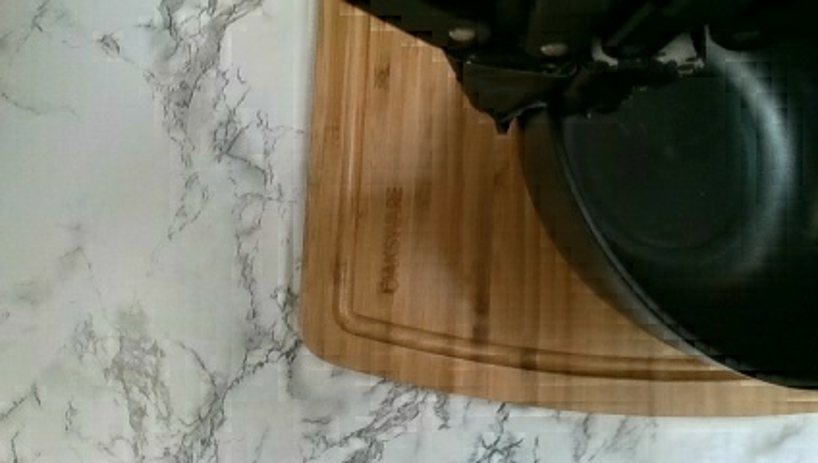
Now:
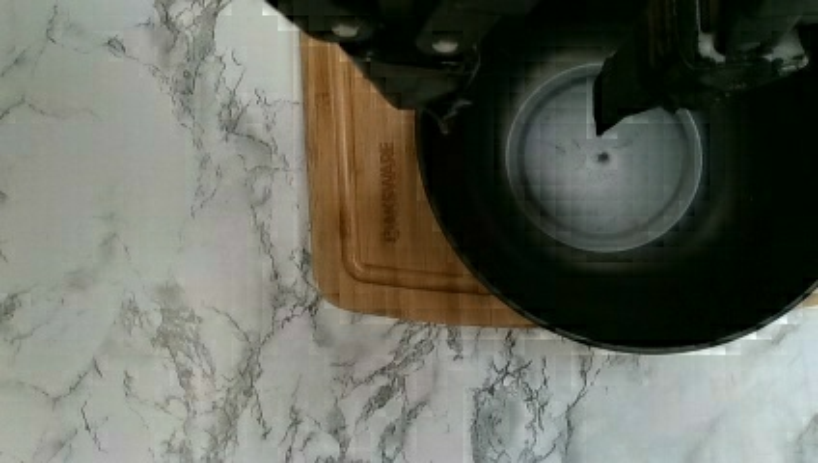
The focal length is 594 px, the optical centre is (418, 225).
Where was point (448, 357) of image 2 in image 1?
[433, 426]
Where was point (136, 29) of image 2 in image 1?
[134, 30]
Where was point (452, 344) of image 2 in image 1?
[439, 411]
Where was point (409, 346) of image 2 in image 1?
[392, 408]
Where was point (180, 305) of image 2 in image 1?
[142, 335]
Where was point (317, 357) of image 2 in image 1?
[288, 410]
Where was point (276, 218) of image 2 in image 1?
[263, 252]
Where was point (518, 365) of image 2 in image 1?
[508, 442]
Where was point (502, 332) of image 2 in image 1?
[494, 404]
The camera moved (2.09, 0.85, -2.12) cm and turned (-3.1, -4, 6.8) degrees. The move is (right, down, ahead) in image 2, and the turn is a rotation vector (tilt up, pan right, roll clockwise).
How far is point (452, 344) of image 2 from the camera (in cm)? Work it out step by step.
Match in image 1: (439, 411)
Lens distortion: small
Corrected for the turn = (439, 411) rotated by (3.1, 4, -6.8) degrees = (500, 371)
Shift in x = 500 - 452 = 48 px
Pixels from centre = 500 - 418 = 82 px
Depth = (focal length · move right - pixels from centre · move ahead) / shift = (594 · 2.09 - 82 · (-2.12)) / 48 = (1241.46 - (-173.84)) / 48 = 1415.3 / 48 = 29.5 cm
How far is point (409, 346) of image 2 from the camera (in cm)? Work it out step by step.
Match in image 1: (392, 408)
Lens distortion: small
Corrected for the turn = (392, 408) rotated by (3.1, 4, -6.8) degrees = (453, 373)
Shift in x = 453 - 409 = 44 px
Pixels from centre = 453 - 418 = 35 px
Depth = (focal length · move right - pixels from centre · move ahead) / shift = (594 · 2.09 - 35 · (-2.12)) / 44 = (1241.46 - (-74.2)) / 44 = 1315.66 / 44 = 29.9 cm
